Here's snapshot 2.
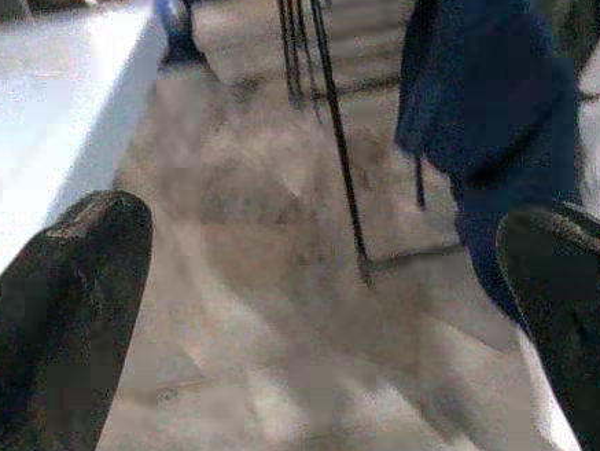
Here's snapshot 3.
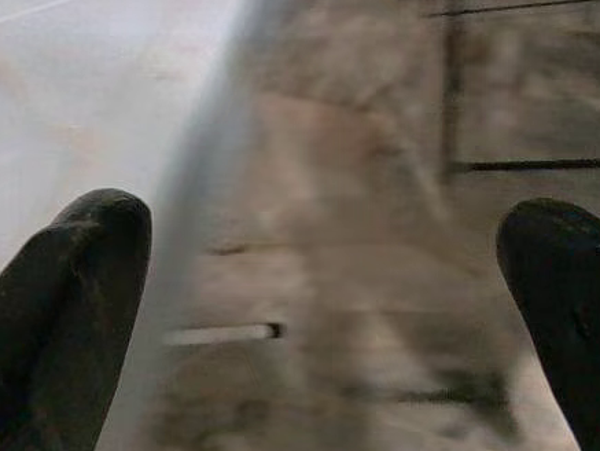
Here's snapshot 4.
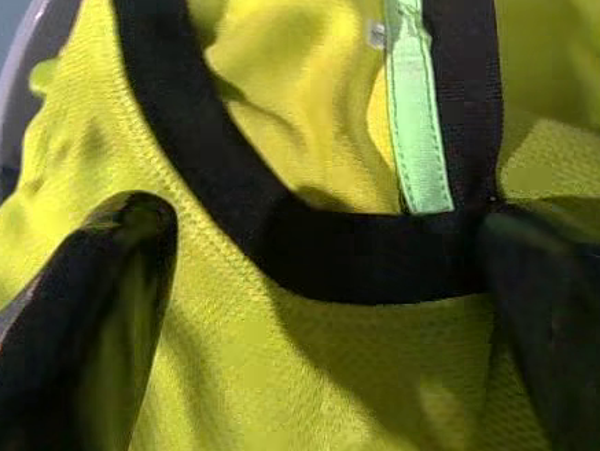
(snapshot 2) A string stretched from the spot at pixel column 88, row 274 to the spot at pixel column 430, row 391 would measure 98.2cm.
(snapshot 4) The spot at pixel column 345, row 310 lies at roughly 10.4cm from the camera.
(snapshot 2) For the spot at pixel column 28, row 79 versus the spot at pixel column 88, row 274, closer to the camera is the spot at pixel column 88, row 274.
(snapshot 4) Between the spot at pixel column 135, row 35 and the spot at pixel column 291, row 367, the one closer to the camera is the spot at pixel column 291, row 367.
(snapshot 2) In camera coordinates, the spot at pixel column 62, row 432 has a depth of 6.9cm.
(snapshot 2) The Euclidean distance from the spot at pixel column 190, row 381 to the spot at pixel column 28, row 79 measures 72.3cm.
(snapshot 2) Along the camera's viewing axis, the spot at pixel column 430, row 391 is 98.1cm out.
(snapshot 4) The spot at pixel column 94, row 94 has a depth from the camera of 13.5cm.
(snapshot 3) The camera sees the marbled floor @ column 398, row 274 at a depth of 101.1cm.
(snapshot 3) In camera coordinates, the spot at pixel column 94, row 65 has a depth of 23.8cm.
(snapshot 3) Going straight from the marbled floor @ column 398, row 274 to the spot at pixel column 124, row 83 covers 83.6cm.
